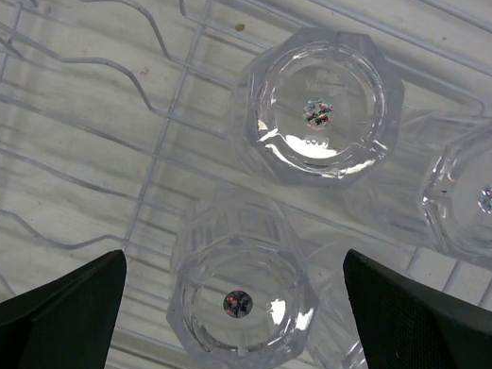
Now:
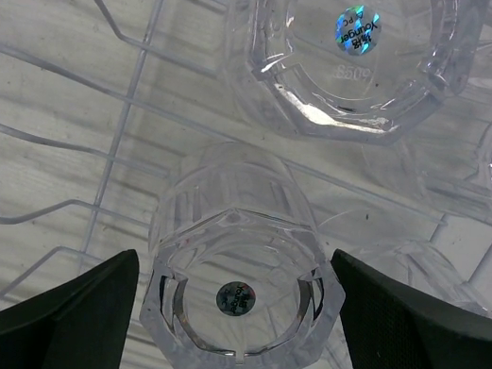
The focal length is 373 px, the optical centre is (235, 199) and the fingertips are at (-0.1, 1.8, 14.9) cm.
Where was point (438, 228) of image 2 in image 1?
[412, 260]
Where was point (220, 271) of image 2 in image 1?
[226, 283]
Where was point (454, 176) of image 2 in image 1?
[405, 214]
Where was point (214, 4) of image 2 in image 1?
[223, 83]
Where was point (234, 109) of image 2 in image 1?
[238, 162]
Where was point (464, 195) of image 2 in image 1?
[413, 228]
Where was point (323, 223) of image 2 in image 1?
[311, 254]
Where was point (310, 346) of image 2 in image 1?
[294, 342]
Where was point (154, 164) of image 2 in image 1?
[173, 206]
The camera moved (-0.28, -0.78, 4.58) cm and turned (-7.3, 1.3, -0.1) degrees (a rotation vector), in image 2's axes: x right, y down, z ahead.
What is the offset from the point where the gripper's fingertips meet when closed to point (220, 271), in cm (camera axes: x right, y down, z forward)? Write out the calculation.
Same point in image 1: (226, 283)
Lens distortion: small
Corrected for the turn = (226, 283) rotated by (7.3, -1.3, 0.1) degrees = (218, 234)
Shift in y = 234 - 271 = -37 px
Pixels from centre = 234 - 199 = 35 px
Depth = (focal length * move down - pixels from centre * move ahead) / shift = (373 * (-0.78) - 35 * 4.58) / (-37) = (-290.94 - 160.3) / (-37) = -451.24 / (-37) = 12.2 cm
Right of the camera = (x - centre x) * depth / focal length = (220 - 235) * 12.2 / 373 = -0.5 cm
Down from the camera = (y - centre y) * depth / focal length = (271 - 199) * 12.2 / 373 = 2.4 cm
Offset = (right, down, depth) - fingertips = (-0.5, 2.4, 12.2) - (-0.1, 1.8, 14.9) = (-0.4, 0.6, -2.7) cm
Between the fingers? maybe
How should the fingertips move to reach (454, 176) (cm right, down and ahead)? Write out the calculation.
Same point in image 1: (405, 214)
Lens distortion: small
Corrected for the turn = (405, 214) rotated by (7.3, -1.3, 0.1) degrees = (395, 167)
Shift in x = 395 - 454 = -59 px
Pixels from centre = 395 - 235 = 160 px
Depth = (focal length * move right - pixels from centre * move ahead) / shift = (373 * (-0.28) - 160 * 4.58) / (-59) = (-104.44 - 732.8) / (-59) = -837.24 / (-59) = 14.2 cm
Right of the camera ≈ 8.5 cm
Down from the camera ≈ -0.9 cm
Offset = (right, down, depth) - fingertips = (8.5, -0.9, 14.2) - (-0.1, 1.8, 14.9) = (8.6, -2.7, -0.7) cm
Between the fingers? no
